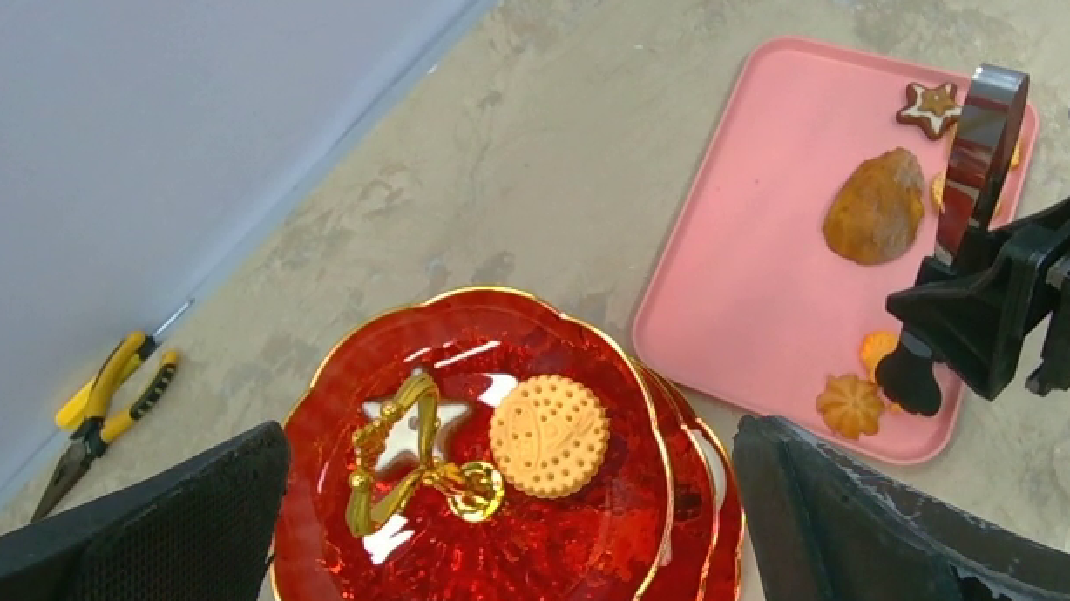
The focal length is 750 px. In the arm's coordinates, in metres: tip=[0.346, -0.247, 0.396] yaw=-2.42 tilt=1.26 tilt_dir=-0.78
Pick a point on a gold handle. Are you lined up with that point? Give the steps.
Gold handle: pixel (467, 483)
Spot straight below the gripper: (613, 531)
Offset right in the picture ~ -0.055 m
Offset up in the picture ~ 0.018 m
Picture right, in the arm's axes = (cos(yaw), sin(yaw)) = (cos(-2.42), sin(-2.42)) = (-0.751, -0.661)
Picture up, in the arm's axes = (-sin(yaw), cos(yaw)) = (0.661, -0.751)
Move = offset right * picture right + offset up * picture up = -0.055 * (-0.751, -0.661) + 0.018 * (0.661, -0.751) = (0.053, 0.023) m
Target = tip + move = (0.346, -0.247) + (0.053, 0.023) = (0.399, -0.224) m
Length of the move = sqrt(0.053**2 + 0.023**2) = 0.058 m
Lined up (within 0.02 m)? 0.058 >= 0.02, so no
